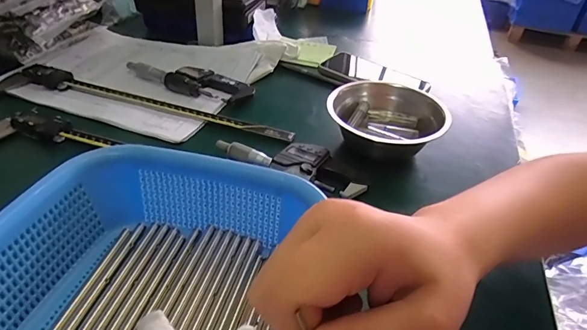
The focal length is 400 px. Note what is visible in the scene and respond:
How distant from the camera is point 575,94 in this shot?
1.959 m

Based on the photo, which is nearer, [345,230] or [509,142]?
[345,230]

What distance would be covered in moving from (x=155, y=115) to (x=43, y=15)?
0.240m

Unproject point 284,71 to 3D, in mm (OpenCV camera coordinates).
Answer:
(-13, -136, 586)

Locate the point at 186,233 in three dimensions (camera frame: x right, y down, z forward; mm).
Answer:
(-89, 57, 333)

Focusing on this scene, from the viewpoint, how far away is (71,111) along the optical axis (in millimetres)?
475

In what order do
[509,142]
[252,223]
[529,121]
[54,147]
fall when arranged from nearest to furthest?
[252,223] < [54,147] < [509,142] < [529,121]

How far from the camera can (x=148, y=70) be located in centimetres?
53.4

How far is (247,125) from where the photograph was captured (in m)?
0.463

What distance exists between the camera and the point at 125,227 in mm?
334

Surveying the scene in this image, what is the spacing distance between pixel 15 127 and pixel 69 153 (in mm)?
64

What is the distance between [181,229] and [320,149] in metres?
0.159

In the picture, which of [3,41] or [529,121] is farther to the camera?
[529,121]

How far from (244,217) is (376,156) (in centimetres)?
17.2

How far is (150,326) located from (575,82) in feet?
8.165

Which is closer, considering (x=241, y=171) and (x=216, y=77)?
(x=241, y=171)

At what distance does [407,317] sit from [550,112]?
2056mm

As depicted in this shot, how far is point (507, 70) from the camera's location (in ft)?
6.595

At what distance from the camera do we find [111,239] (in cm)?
32.7

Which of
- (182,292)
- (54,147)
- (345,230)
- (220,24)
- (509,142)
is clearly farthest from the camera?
(220,24)

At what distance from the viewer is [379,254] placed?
0.150m

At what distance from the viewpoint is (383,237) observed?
15.2 centimetres

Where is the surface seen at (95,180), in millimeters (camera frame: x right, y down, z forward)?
(-151, 12, 307)
